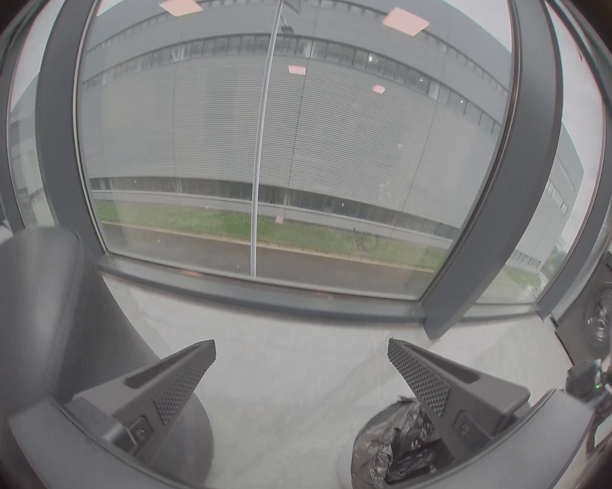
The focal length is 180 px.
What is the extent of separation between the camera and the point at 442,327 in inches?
21.15

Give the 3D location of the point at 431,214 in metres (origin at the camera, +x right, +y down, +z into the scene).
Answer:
(0.389, -0.096, 0.503)

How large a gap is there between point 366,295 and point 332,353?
256 mm

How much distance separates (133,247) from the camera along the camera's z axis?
56.0cm

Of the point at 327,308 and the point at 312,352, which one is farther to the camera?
the point at 327,308

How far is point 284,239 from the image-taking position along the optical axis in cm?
55.3

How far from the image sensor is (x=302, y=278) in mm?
630

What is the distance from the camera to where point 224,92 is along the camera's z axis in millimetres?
339

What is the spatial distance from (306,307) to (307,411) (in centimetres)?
30.8

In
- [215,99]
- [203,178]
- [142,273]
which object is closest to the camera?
[215,99]

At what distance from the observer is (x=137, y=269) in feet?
1.791

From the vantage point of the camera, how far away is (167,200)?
0.476 meters

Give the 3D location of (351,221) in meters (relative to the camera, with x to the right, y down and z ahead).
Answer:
(0.131, -0.067, 0.522)

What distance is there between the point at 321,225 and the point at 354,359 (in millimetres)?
420

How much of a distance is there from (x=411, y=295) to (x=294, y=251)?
20.27 inches

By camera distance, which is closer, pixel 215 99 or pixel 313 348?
pixel 215 99

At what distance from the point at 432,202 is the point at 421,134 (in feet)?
0.654

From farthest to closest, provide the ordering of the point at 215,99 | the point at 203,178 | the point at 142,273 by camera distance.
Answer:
the point at 142,273, the point at 203,178, the point at 215,99

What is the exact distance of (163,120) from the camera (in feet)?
1.164

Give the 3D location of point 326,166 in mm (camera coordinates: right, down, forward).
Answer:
(52, -196, 443)

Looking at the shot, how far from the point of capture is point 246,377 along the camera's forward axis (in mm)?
396

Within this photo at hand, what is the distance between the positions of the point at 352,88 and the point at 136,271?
0.905m

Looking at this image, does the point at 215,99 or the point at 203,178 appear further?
the point at 203,178
